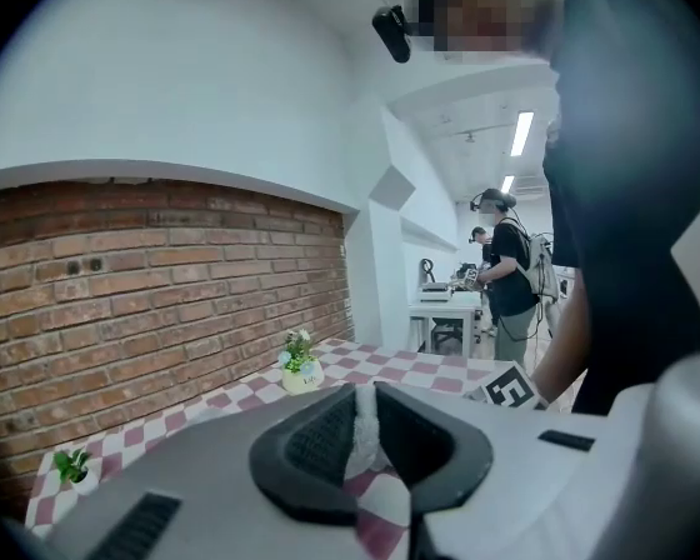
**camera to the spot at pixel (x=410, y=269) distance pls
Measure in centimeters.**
198.8 cm

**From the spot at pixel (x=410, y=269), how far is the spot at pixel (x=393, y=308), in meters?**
0.991 m

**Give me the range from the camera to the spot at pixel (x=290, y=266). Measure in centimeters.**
81.5 cm

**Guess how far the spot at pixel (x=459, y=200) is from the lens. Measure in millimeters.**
4633 mm

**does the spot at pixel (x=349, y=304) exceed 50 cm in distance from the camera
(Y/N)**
Y

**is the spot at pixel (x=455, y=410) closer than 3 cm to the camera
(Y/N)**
N

